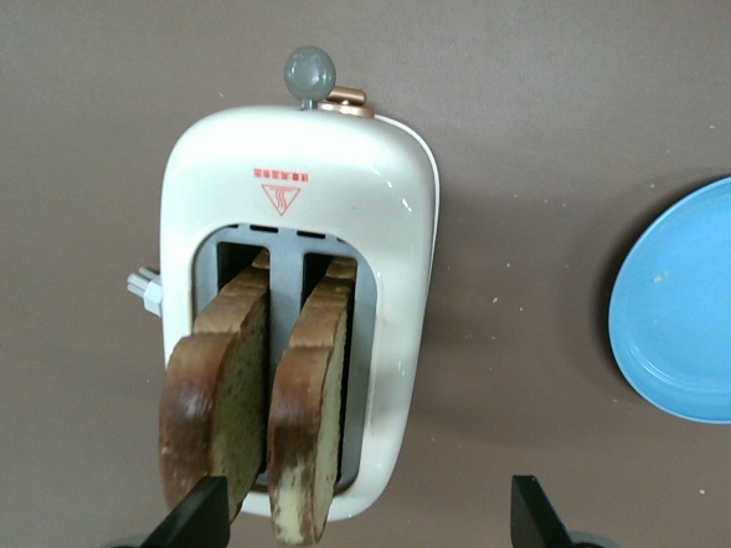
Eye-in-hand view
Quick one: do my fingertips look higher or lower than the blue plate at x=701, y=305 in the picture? Lower.
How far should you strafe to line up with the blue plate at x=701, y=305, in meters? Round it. 0.24 m to the right.
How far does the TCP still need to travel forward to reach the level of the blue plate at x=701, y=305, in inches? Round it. 8 in.
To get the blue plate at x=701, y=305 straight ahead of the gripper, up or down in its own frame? Up.
